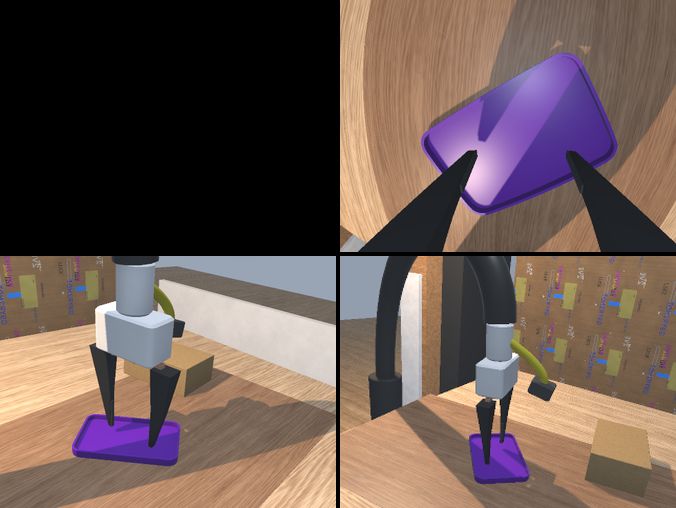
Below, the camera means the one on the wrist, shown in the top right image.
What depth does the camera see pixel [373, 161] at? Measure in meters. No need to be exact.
About 0.19 m.

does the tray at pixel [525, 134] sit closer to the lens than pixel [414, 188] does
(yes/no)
Yes.

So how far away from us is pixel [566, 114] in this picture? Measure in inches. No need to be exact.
About 6 in.

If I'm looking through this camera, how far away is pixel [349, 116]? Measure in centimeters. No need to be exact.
About 18 cm.

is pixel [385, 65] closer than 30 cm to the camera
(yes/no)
Yes.

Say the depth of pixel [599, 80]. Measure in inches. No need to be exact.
About 5 in.

